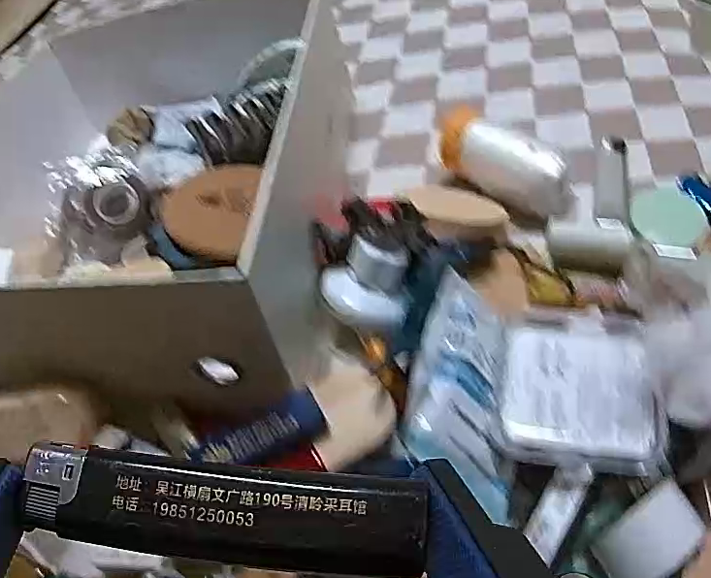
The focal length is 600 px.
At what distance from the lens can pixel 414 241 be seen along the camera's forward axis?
0.970 ft

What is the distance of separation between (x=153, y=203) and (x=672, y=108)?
387 millimetres

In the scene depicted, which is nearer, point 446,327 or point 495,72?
point 446,327

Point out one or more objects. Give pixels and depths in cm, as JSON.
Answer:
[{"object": "black lighter", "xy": [228, 511], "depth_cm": 10.2}]

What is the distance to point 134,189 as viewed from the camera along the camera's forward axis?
0.387 metres

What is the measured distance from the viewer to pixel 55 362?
0.289 m

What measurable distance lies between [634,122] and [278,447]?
1.087 ft

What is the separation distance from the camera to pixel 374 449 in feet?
0.886

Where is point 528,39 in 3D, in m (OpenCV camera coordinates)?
(0.160, -0.215, 0.480)

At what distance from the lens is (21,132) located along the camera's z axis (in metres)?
0.433

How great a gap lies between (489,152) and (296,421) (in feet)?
0.655

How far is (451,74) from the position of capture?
473 mm

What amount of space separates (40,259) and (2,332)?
0.459 feet

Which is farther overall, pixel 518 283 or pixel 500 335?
pixel 518 283

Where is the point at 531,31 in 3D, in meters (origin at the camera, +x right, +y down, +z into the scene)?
(0.166, -0.225, 0.486)

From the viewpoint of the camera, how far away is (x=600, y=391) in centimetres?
22.2

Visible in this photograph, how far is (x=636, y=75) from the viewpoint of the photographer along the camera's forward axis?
0.421 m

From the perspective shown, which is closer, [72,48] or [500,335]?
[500,335]
